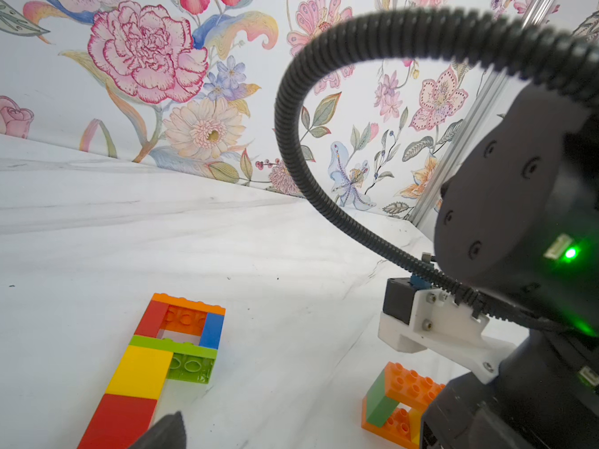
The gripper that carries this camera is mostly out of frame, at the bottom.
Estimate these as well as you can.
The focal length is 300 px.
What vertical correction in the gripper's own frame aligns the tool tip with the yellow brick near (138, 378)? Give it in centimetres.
7.2 down
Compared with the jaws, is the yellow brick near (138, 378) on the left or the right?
left
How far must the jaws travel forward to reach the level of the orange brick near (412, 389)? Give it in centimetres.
12.5
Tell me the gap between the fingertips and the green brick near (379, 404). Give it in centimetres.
19.1
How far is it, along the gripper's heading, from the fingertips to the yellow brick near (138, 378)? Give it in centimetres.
8.8
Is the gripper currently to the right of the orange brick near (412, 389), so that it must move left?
no
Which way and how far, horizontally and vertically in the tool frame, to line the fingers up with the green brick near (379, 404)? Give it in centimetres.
4.5 right, 14.0 down
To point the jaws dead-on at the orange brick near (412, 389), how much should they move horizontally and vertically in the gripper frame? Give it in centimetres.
7.2 right, 12.5 down
